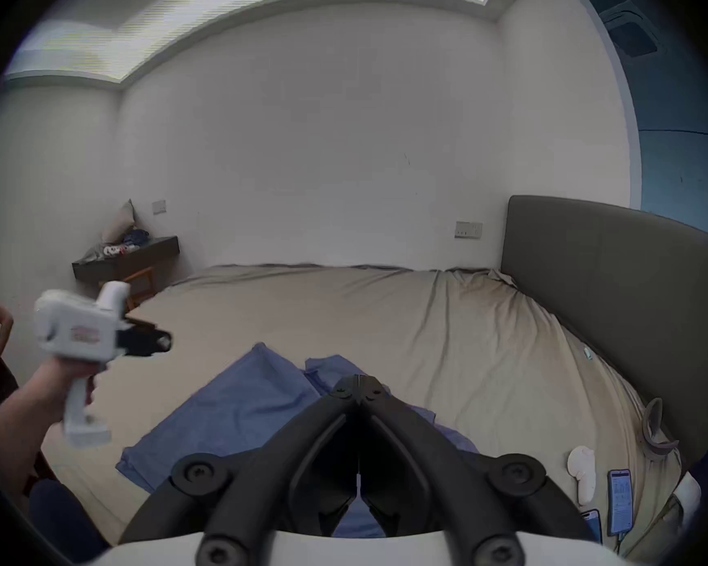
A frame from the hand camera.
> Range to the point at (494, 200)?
~46.0 inches
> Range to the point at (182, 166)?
~47.0 inches
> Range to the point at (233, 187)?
~49.2 inches
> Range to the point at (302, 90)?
~39.9 inches
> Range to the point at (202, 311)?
~32.8 inches
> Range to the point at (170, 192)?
~49.8 inches
